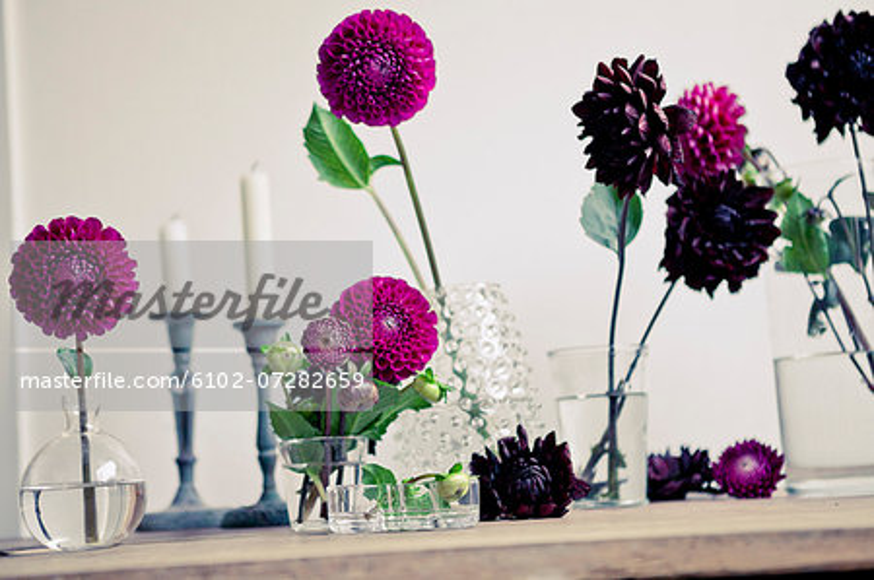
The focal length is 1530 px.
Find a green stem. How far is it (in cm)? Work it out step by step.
Location: (612, 359)
Endpoints: (608, 495), (628, 196)
Span in the image = √((628 - 608)² + (495 - 196)²) = 300 px
Real span ≈ 21.4 cm
Distance = focal length · real span / span in the image = 1530 · 21.4 / 300 = 109.1 cm
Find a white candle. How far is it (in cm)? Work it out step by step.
Location: (257, 225)
Endpoints: (253, 291), (255, 163)
Span in the image = √((255 - 253)² + (291 - 163)²) = 128 px
Real span ≈ 10.0 cm
Distance = focal length · real span / span in the image = 1530 · 10.0 / 128 = 119.5 cm
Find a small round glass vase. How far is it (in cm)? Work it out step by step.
Location: (605, 421)
Endpoints: (593, 348), (618, 505)
Span in the image = √((618 - 593)² + (505 - 348)²) = 159 px
Real span ≈ 11.5 cm
Distance = focal length · real span / span in the image = 1530 · 11.5 / 159 = 110.7 cm
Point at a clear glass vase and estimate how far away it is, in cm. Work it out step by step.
Location: (472, 383)
Endpoints: (441, 470), (500, 286)
Span in the image = √((500 - 441)² + (470 - 286)²) = 193 px
Real span ≈ 14.2 cm
Distance = focal length · real span / span in the image = 1530 · 14.2 / 193 = 112.6 cm
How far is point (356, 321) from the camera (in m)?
1.009
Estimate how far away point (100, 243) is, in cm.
97.4
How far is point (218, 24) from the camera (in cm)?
133.1
